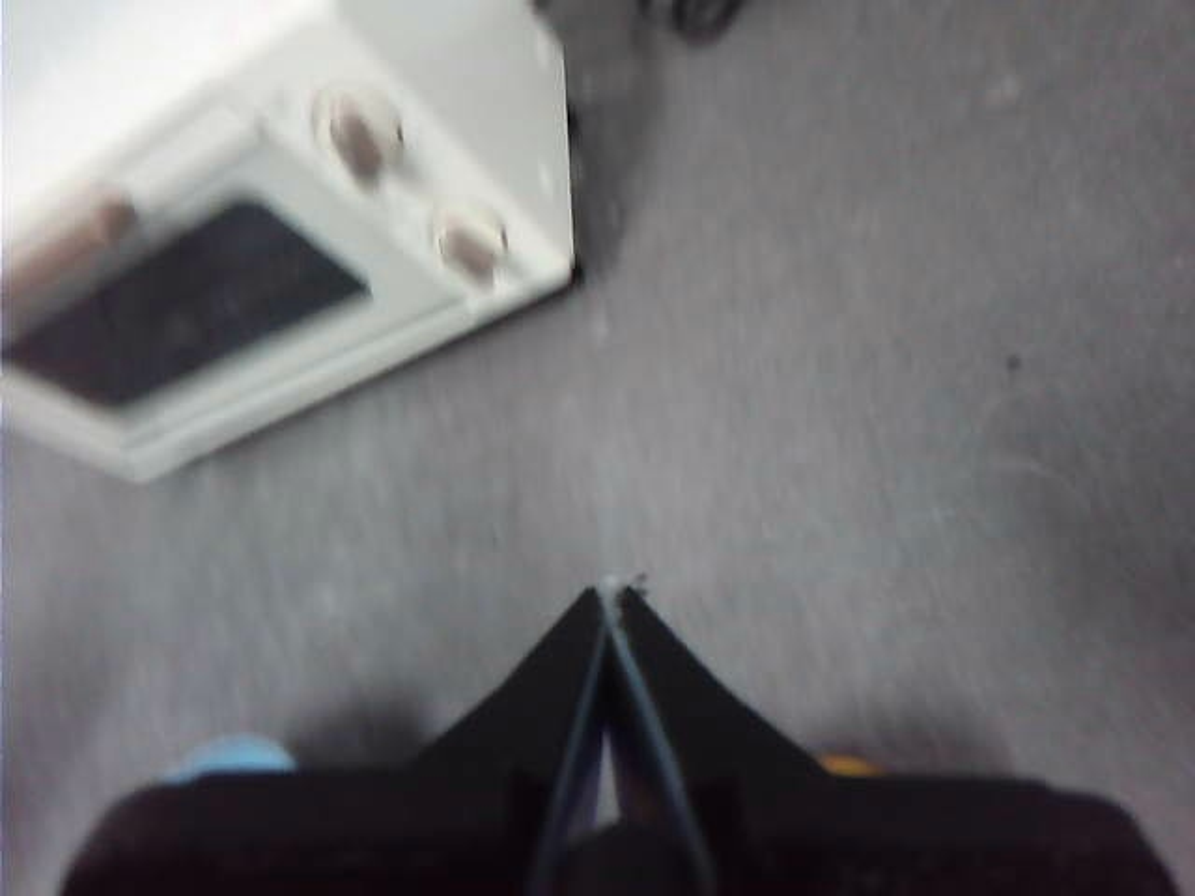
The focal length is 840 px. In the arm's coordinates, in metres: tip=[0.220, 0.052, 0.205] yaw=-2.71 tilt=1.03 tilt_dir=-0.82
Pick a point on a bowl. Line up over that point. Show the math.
Bowl: pixel (236, 755)
Spot straight below the gripper: (878, 811)
Gap right in the image ≈ -0.264 m
Gap up in the image ≈ 0.036 m
Image right, in the arm's axes = (cos(yaw), sin(yaw)) = (cos(-2.71), sin(-2.71)) = (-0.908, -0.418)
Image up, in the arm's axes = (-sin(yaw), cos(yaw)) = (0.418, -0.908)
Move = gap right × image right + gap up × image up = -0.264 × (-0.908, -0.418) + 0.036 × (0.418, -0.908) = (0.255, 0.078) m
Goal = tip + move = (0.220, 0.052) + (0.255, 0.078) = (0.475, 0.130) m
Length of the move = √(0.255² + 0.078²) = 0.267 m
Lined up to begin with (within 0.02 m)? 0.267 ≥ 0.02, so no
